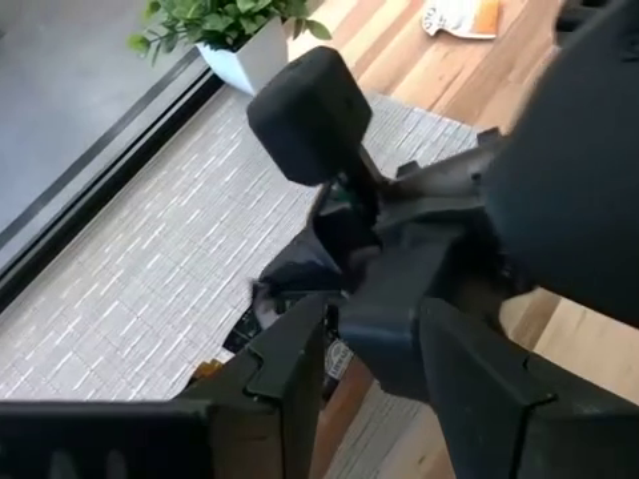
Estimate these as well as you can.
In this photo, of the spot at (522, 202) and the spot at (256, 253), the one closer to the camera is the spot at (522, 202).
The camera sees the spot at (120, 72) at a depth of 214.1 centimetres.
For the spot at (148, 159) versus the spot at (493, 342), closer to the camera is the spot at (493, 342).
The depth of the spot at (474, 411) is 7.4 centimetres.
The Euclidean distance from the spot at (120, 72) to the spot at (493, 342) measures 243.8 centimetres.
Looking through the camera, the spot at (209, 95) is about 49.2 centimetres away.
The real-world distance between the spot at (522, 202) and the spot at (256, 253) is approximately 30.7 centimetres.
